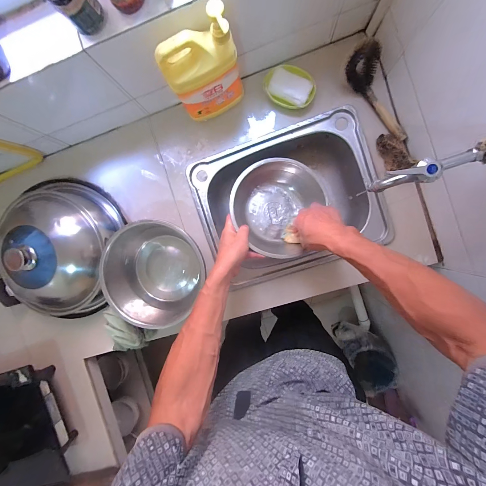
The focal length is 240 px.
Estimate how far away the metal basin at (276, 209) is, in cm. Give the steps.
Opposite edges: (278, 157), (278, 259)
Physical size ~ 24.9 cm
Size in pixels = 259 - 157 = 102 px
Distance from the camera = focal length * physical size / size in pixels = 240 * 24.9 / 102 = 58.6 cm
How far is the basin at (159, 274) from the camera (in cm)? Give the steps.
Opposite edges: (152, 220), (152, 329)
Physical size ~ 28.0 cm
Size in pixels = 329 - 220 = 109 px
Distance from the camera = focal length * physical size / size in pixels = 240 * 28.0 / 109 = 61.7 cm
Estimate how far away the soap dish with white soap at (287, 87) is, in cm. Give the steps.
Opposite edges: (264, 87), (315, 87)
Physical size ~ 12.8 cm
Size in pixels = 315 - 264 = 51 px
Distance from the camera = focal length * physical size / size in pixels = 240 * 12.8 / 51 = 60.2 cm
